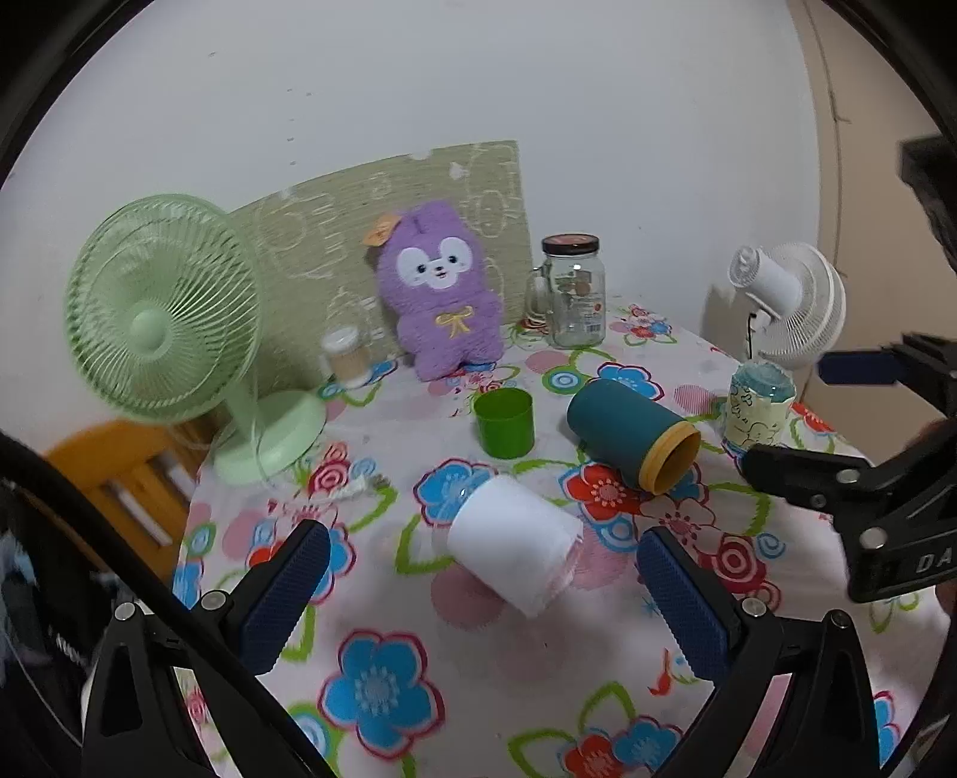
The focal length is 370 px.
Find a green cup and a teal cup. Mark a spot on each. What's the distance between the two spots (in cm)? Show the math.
Green cup: pixel (506, 403), depth ≈ 34.2 cm
Teal cup: pixel (622, 428), depth ≈ 26.9 cm
Offset across the image ≈ 8.8 cm
Depth offset = 34.2 - 26.9 = 7.3 cm
Straight-line distance = sqrt(offset across the image^2 + depth offset^2) = sqrt(8.8^2 + 7.3^2) = 11.4 cm
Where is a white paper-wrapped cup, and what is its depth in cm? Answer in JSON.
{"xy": [520, 544], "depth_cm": 19.3}
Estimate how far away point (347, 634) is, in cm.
21.5
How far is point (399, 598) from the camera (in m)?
0.236
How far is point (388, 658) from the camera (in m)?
0.199
